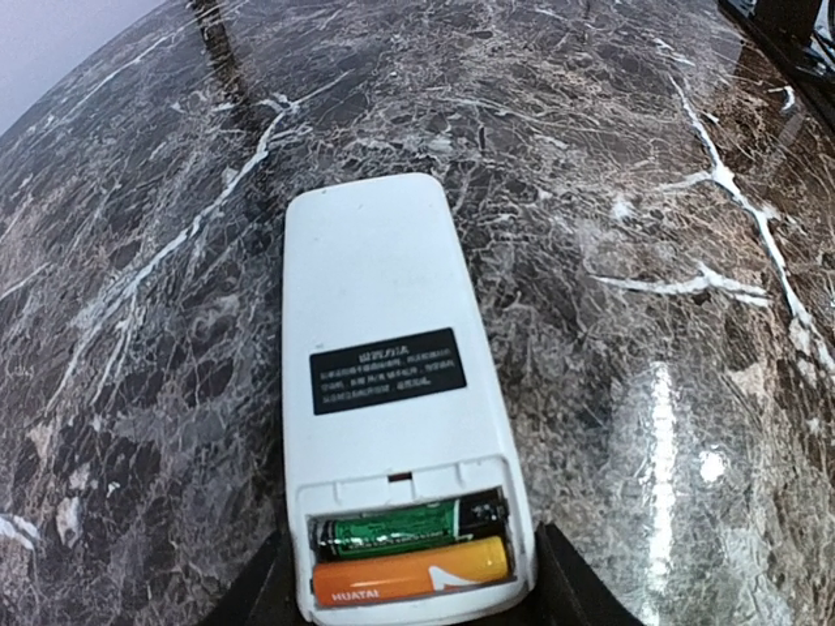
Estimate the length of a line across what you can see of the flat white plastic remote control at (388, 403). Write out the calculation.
Physical size ≈ 5.2 cm
Opposite edges: (282, 415), (500, 391)
Size in pixels = √((500 - 282)² + (415 - 391)²) = 219 px
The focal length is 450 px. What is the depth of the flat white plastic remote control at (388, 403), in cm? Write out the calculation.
Distance from the camera = focal length · physical size / size in pixels = 450 · 5.2 / 219 = 10.7 cm
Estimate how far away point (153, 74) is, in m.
0.29
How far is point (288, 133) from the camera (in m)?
0.20
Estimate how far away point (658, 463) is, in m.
0.10
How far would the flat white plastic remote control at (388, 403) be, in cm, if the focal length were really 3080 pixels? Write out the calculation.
Distance from the camera = focal length · physical size / size in pixels = 3080 · 5.2 / 219 = 73.1 cm
